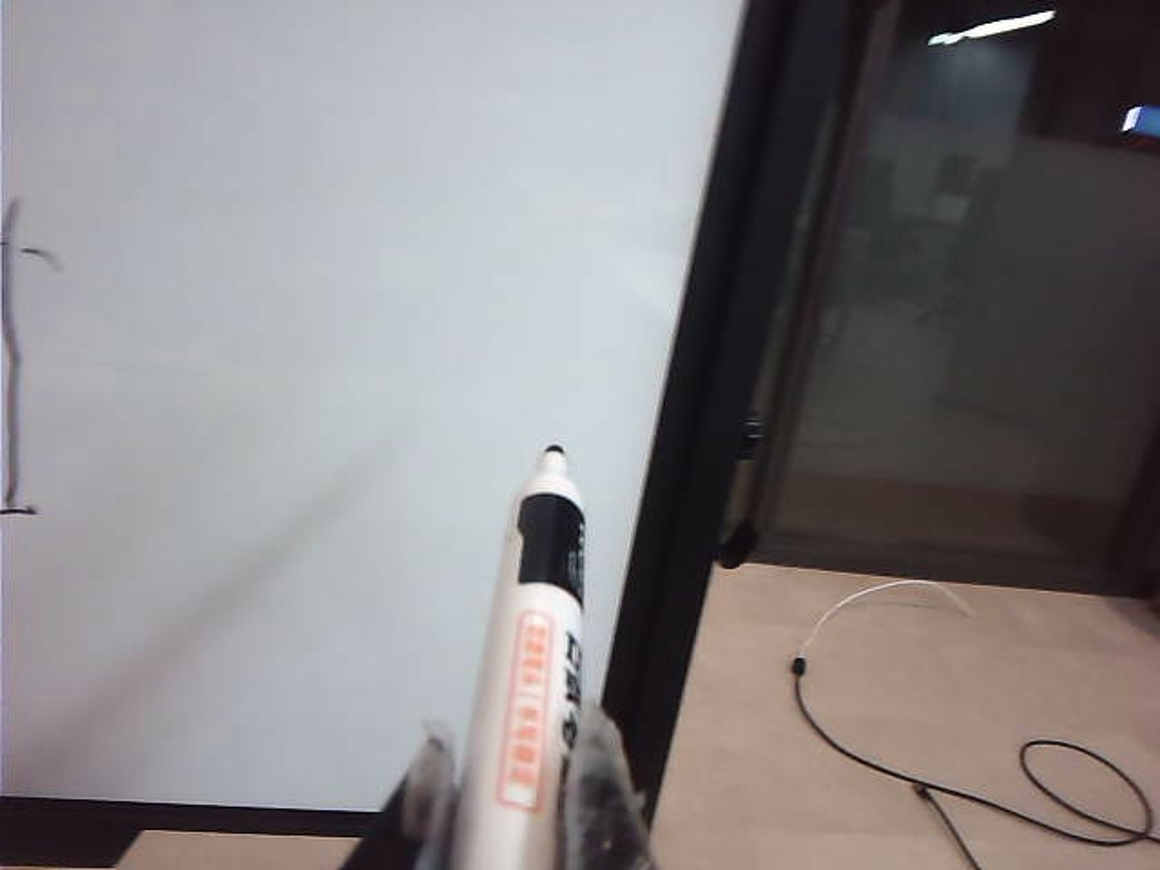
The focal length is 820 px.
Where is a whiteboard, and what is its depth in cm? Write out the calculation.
Position in the image: (328, 363)
Edge pixels: (21, 394), (657, 407)
Span in the image = √((657 - 21)² + (407 - 394)²) = 636 px
Real span ≈ 26.0 cm
Depth = focal length · real span / span in the image = 820 · 26.0 / 636 = 33.5 cm
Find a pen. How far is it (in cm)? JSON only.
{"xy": [530, 673], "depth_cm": 9.6}
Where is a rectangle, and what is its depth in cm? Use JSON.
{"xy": [9, 363], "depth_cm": 32.8}
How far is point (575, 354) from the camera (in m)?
0.349
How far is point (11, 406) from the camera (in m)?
0.333
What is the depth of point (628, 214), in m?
0.331
